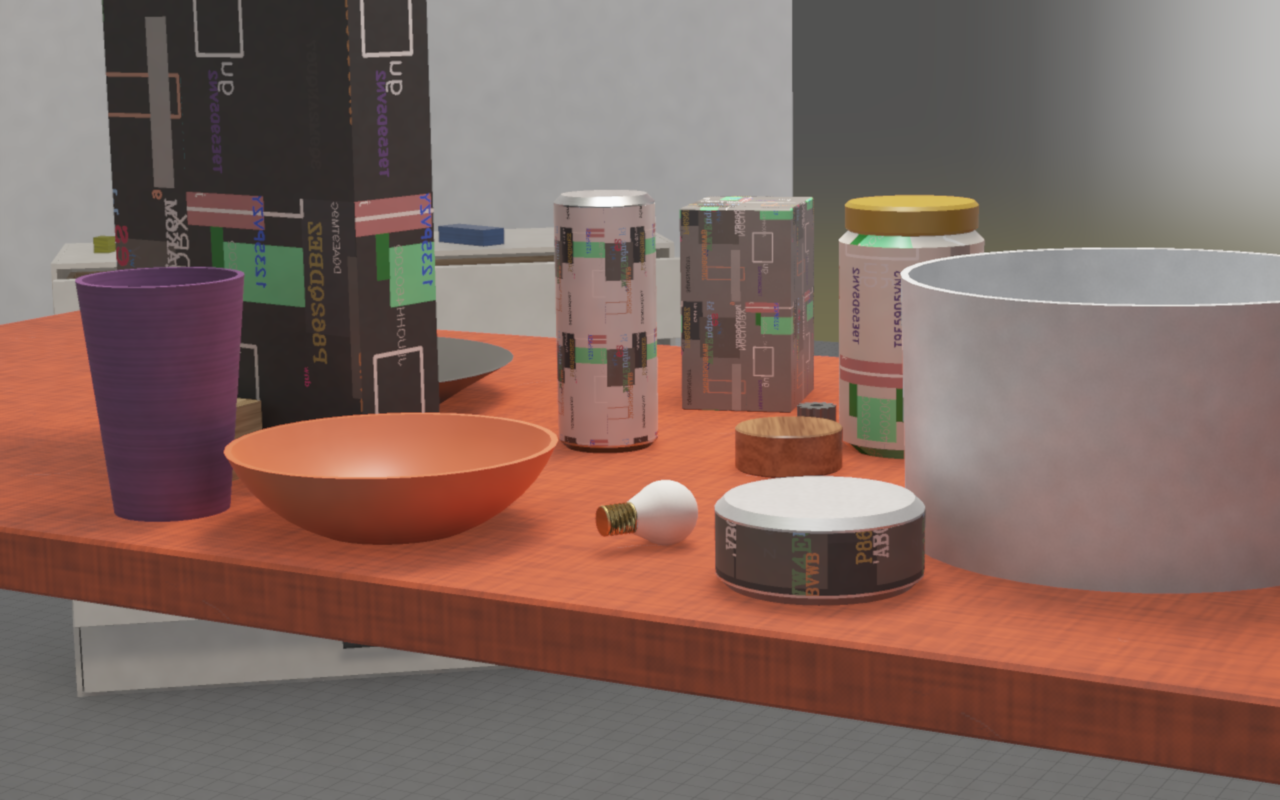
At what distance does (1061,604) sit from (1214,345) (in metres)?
0.116

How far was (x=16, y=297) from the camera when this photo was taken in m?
4.049

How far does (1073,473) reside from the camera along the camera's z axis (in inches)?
34.91

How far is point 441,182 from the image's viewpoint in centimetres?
498.9

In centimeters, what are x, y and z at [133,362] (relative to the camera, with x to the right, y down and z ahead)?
(-22.9, -1.7, 101.5)

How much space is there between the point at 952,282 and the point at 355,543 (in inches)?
11.65

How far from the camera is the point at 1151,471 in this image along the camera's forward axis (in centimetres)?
87.8

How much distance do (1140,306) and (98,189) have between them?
3546mm

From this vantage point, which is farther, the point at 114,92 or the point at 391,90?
the point at 114,92

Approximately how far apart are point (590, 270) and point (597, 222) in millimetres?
25

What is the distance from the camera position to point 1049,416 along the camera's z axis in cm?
88.7

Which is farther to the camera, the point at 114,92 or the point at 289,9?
the point at 114,92

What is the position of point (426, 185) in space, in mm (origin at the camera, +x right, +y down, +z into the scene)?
(-106, -107, 1116)

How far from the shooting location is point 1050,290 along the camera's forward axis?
3.471 ft

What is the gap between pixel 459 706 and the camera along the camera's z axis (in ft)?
9.658

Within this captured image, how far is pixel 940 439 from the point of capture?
0.932 meters

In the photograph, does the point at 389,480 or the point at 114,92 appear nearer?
the point at 389,480
